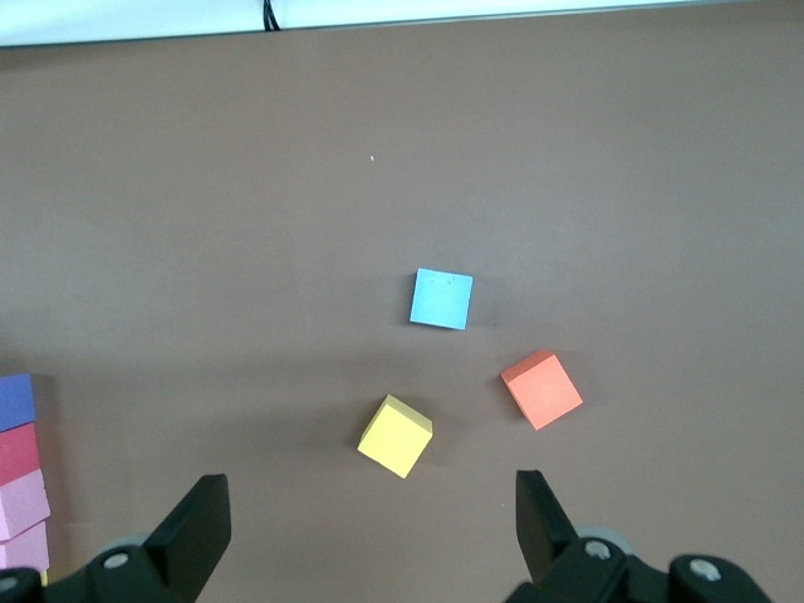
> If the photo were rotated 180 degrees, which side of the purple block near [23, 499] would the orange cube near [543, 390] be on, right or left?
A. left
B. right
A
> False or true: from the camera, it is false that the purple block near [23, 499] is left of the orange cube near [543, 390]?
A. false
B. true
A
